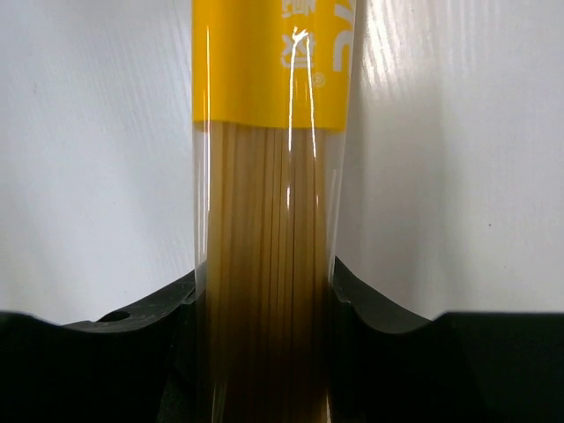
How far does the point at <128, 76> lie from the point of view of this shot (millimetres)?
181
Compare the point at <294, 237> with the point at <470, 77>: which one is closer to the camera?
point at <294, 237>
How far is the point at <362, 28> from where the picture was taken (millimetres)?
149
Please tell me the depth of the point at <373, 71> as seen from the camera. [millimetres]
153
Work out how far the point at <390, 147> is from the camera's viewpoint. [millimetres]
161
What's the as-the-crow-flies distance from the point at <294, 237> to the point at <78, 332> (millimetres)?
61
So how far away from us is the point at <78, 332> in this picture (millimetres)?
42
